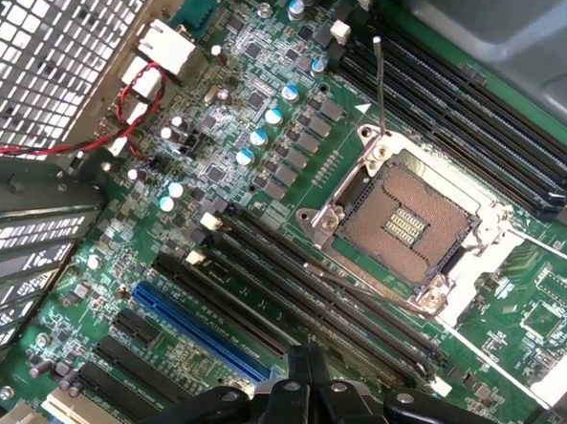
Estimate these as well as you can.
What depth would a depth sensor at the camera report for the motherboard at column 258, row 144, in centimetres?
roughly 20.0 cm
How far apart, point to point, are the motherboard at column 258, row 144 and the surface at column 155, row 109, in centimetres?
roughly 6.1 cm
What's the 3D distance the surface at column 479, row 268 to the surface at column 326, row 319, in centimetres?
roughly 8.5 cm
I want to know how far the surface at column 490, row 293 is from the camera. [centimetres]
roughly 20.9 cm
Guess how far the surface at column 169, row 122 is from the lens. [centimetres]
roughly 20.8 cm
Please tell me the depth of the surface at column 155, row 109 as seen from the camera. [centimetres]
roughly 20.5 cm
How far is the surface at column 66, row 180 away from the surface at column 490, row 293, in centimetres?
roughly 23.9 cm
Depth of the surface at column 102, row 290 from the viewer, in centimetres?
roughly 21.8 cm
